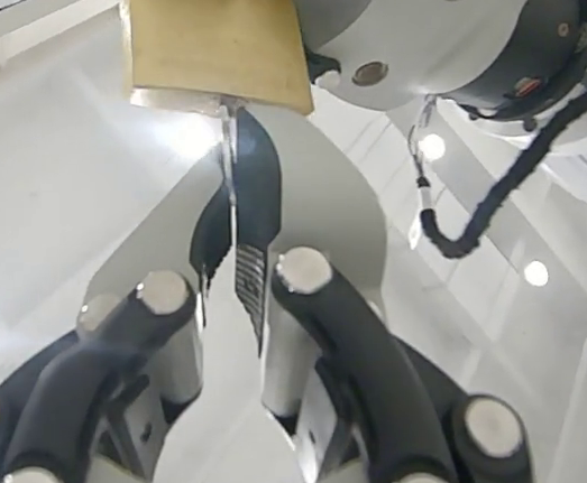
In this image, the depth of point (542, 347) is roughly five hundred three centimetres.
In the real scene, point (502, 265) and point (72, 235) are separated by three hundred sixty-four centimetres, point to point.
Checking point (458, 287) against point (384, 73), the one with less depth is point (384, 73).
Point (529, 398) sits four hundred eighty centimetres from the camera.
Point (29, 206) lies at roughly three hundred eighteen centimetres from the camera.
The real-world distance between point (384, 73) and point (29, 206) is approximately three hundred forty-one centimetres.
The segment joining point (458, 287) and point (529, 398) has a length of one hundred two centimetres.
